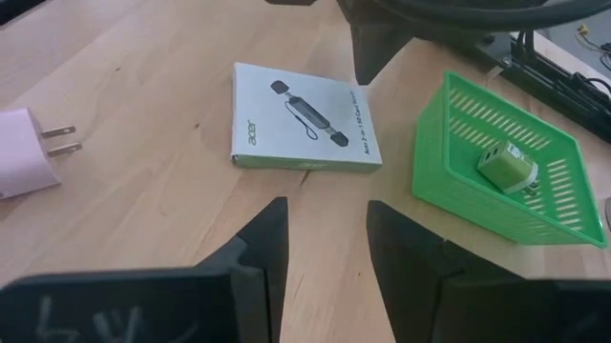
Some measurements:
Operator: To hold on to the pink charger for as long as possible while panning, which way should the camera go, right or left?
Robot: left
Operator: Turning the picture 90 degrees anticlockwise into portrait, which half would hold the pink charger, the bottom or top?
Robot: bottom
